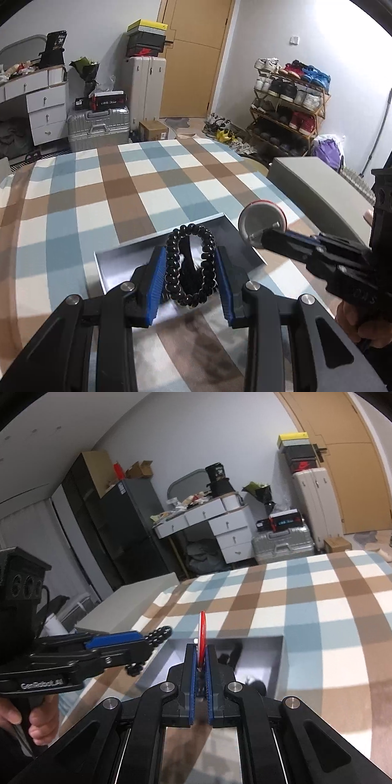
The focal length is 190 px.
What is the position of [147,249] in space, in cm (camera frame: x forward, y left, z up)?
(21.8, 6.0, -6.6)

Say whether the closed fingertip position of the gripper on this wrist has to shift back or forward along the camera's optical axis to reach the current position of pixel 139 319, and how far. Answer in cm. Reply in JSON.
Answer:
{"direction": "back", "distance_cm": 6.8}

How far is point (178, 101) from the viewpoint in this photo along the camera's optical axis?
206.5 centimetres

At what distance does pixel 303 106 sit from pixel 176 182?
4.181 feet

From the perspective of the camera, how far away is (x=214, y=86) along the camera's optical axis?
83.91 inches

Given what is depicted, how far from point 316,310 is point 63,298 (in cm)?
26.7

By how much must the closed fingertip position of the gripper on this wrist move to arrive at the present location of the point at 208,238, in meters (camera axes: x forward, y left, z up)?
(0.001, -0.013, 0.011)

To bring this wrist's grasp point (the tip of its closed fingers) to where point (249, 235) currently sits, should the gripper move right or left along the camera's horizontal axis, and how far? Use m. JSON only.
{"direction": "right", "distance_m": 0.051}

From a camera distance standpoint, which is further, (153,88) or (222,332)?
(153,88)

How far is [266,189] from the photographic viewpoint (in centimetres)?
45.9

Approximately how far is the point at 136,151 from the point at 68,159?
0.195 metres

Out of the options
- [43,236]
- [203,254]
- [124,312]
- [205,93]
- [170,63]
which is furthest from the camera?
[205,93]

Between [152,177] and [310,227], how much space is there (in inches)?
15.32

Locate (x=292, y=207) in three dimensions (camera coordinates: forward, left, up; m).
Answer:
(0.425, -0.244, -0.025)

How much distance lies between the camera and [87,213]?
292 mm

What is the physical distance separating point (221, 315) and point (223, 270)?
0.534 ft

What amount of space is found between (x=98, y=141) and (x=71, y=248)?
3.871 ft

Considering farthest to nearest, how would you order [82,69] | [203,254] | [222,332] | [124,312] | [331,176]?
[82,69] > [331,176] > [222,332] > [203,254] > [124,312]

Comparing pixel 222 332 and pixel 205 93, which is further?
pixel 205 93

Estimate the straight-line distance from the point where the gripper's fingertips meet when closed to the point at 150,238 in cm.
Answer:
9.4

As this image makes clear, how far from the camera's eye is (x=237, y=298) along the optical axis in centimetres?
7.0

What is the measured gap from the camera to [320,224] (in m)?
0.399

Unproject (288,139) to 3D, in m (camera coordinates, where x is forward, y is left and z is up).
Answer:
(1.408, -0.795, 0.494)

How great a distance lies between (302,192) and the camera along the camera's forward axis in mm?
446

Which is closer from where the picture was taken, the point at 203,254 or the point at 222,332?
the point at 203,254

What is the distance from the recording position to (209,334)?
0.594 feet

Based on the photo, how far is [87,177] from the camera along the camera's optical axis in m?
0.367
